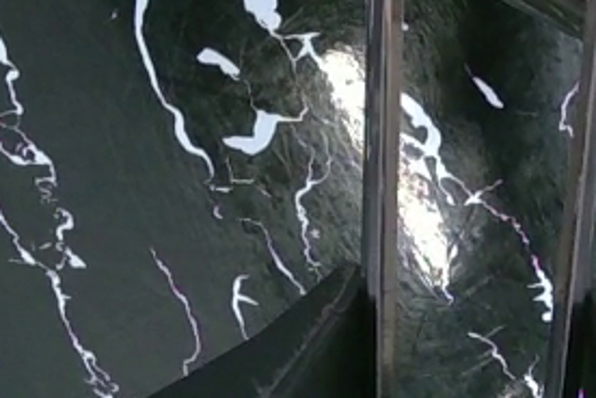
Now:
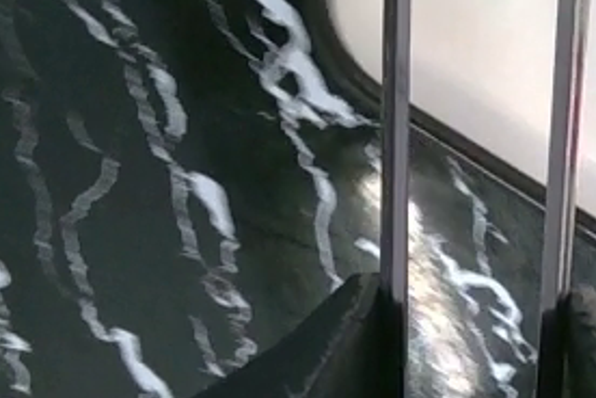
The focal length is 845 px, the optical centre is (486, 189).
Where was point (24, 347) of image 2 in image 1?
out of view
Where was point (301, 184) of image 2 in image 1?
out of view
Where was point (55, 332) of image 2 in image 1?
out of view
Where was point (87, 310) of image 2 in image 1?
out of view
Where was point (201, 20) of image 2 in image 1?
out of view
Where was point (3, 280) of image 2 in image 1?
out of view
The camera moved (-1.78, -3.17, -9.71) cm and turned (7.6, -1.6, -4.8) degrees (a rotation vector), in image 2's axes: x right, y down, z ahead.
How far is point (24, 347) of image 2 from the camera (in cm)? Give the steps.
In image 1: out of view, so can't triangulate
Estimated depth ~ 33.9 cm
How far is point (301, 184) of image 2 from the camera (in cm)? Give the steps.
In image 1: out of view, so can't triangulate
Estimated depth ~ 31.5 cm
